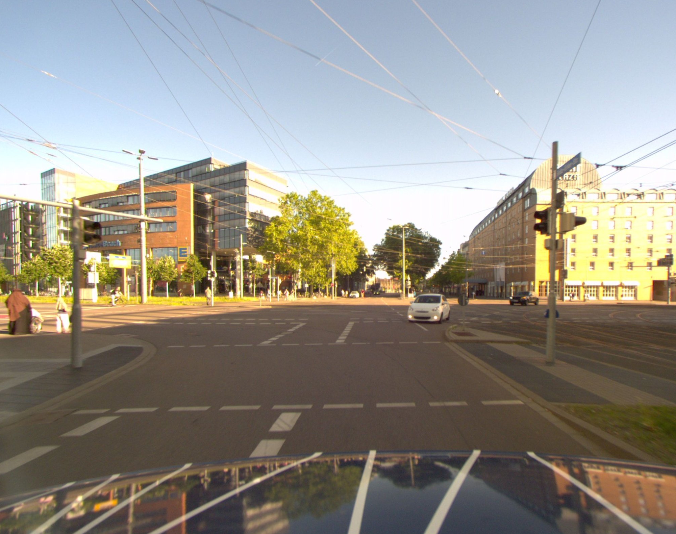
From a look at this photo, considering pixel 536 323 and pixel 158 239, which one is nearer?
pixel 536 323

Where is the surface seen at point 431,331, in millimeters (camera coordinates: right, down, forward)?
(3672, 2520, 11439)

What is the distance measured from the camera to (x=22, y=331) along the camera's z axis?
1249cm

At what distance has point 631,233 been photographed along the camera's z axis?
2207 inches

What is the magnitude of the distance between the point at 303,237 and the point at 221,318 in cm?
3824

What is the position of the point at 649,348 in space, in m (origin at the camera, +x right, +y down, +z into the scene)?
(9.21, 2.35, 7.86)

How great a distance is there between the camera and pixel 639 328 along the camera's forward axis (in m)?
11.8

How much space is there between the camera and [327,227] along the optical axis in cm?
5802

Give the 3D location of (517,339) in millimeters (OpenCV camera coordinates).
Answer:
(5938, 2372, 9298)

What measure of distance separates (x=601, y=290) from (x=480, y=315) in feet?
187

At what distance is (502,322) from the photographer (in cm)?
1467

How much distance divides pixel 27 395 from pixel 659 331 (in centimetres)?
1892

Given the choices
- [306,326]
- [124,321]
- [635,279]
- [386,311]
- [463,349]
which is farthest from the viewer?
[635,279]

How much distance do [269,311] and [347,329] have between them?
485 inches

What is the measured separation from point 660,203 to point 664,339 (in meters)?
72.4

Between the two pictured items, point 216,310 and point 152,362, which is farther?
point 216,310

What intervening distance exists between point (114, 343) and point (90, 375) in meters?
5.07

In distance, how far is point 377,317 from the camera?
18.8 m

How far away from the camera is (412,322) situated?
48.2ft

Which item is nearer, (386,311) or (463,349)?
(463,349)

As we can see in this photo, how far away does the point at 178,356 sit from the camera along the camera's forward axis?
8.86 m

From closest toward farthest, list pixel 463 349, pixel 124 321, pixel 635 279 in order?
pixel 463 349, pixel 124 321, pixel 635 279

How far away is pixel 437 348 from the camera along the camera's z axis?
808cm
